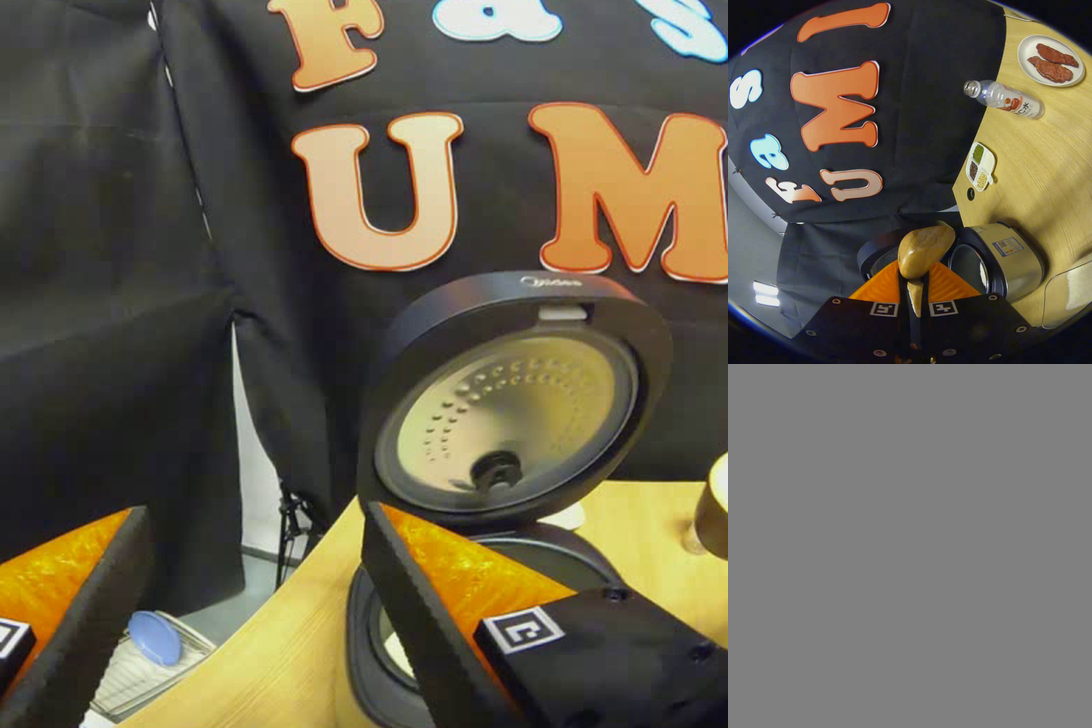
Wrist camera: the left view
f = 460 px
is the surface at (x=367, y=208) behind the surface at (x=42, y=396) depth-wise
Reply YES or NO.
YES
How far away from the viewer does the surface at (x=323, y=51) sit (cm)? Round it.
approx. 71 centimeters
What's the z-distance of the surface at (x=209, y=498) from the camera (cm)? Round it.
approx. 108 centimeters
How far back from the lens is the surface at (x=311, y=17) (cm)? Round it.
approx. 68 centimeters
How far off is the surface at (x=424, y=290) from whoever took this picture (cm)? Round it.
approx. 83 centimeters
If you stretched a string from the surface at (x=145, y=502) straight to the surface at (x=209, y=498), how long would it be (cm)? Round it.
approx. 28 centimeters
